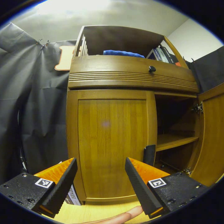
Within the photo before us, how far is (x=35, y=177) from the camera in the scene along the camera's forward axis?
0.054 metres

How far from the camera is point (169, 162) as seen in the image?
0.506 metres

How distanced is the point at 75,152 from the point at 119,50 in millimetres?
792

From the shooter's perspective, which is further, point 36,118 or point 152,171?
point 36,118

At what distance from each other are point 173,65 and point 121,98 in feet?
1.038

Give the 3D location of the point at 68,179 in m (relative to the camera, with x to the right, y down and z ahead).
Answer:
(-0.049, 0.092, 0.084)

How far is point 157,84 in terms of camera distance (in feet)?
0.970

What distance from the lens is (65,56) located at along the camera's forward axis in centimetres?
62.9

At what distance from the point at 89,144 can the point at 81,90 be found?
0.174 metres

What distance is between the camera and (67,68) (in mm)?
632

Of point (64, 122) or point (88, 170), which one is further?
point (64, 122)

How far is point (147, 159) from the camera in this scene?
233 mm

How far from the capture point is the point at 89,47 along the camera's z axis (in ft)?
1.912

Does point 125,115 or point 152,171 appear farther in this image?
point 125,115

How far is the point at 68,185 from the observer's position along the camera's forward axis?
0.076 metres

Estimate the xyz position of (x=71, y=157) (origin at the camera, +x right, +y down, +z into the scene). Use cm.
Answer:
(-11.2, 14.7, 23.5)

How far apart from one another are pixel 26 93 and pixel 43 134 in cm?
32.9
